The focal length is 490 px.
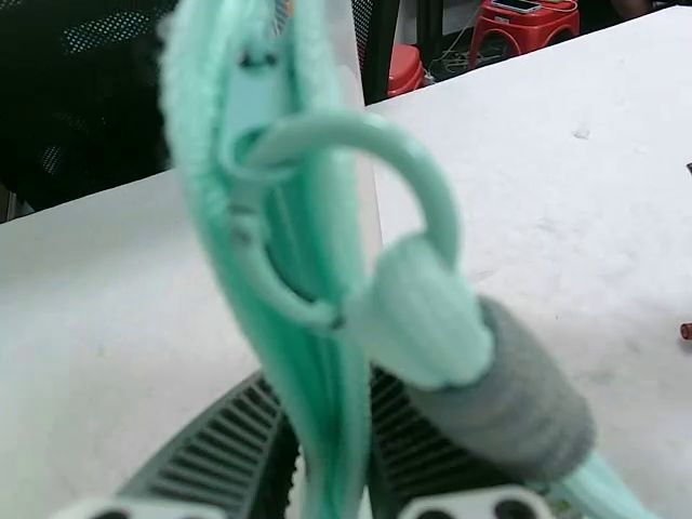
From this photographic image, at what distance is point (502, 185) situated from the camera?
1.226ft

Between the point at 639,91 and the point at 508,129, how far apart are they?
135 mm

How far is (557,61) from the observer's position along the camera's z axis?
20.40 inches

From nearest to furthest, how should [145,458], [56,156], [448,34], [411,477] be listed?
[411,477] → [145,458] → [56,156] → [448,34]

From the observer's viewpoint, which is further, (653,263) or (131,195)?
(131,195)

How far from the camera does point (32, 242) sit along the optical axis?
393 millimetres

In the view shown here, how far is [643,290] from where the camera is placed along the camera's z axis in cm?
28.4

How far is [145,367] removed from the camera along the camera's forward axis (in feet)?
0.947

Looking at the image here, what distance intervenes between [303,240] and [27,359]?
297mm

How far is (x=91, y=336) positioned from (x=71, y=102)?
266 mm

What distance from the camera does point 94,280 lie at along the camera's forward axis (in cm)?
35.1

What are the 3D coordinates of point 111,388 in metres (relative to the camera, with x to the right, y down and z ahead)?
(-0.135, 0.073, 0.281)

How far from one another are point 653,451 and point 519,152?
10.00 inches

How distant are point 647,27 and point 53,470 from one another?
0.689 metres

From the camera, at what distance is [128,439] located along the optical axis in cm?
25.6

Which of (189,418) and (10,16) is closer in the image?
(189,418)

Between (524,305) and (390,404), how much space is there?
0.211 m

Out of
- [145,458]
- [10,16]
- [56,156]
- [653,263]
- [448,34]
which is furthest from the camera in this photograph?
[448,34]

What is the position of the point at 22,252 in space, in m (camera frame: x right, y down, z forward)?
(-0.256, -0.007, 0.386)

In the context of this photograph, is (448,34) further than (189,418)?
Yes

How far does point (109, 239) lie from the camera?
385mm

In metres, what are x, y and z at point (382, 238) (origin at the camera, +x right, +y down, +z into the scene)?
(0.025, -0.016, 0.346)

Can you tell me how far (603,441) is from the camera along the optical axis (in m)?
0.224
